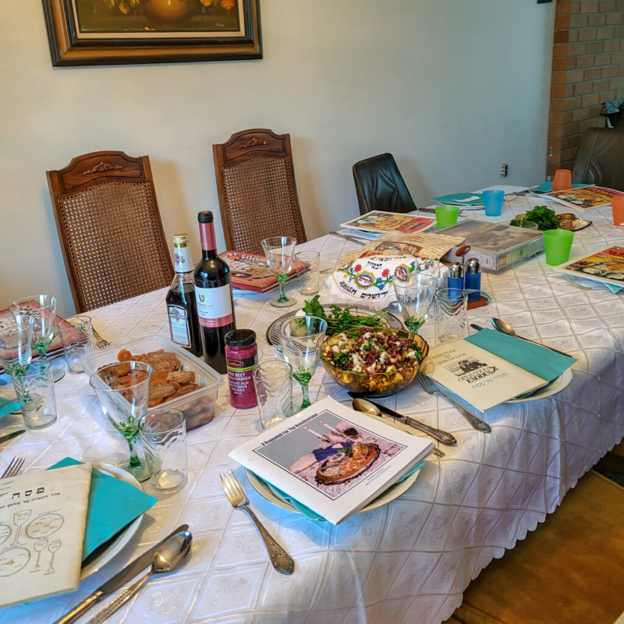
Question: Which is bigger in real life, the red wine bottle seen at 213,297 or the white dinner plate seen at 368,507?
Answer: The red wine bottle.

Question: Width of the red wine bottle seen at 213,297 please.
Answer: About 0.06 meters.

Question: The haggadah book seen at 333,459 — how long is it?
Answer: About 0.29 meters.

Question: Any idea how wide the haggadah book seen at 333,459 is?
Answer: About 0.18 meters.

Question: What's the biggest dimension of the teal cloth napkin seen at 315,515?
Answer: About 0.21 meters.

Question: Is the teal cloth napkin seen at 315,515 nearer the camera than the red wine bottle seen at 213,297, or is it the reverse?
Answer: The teal cloth napkin.

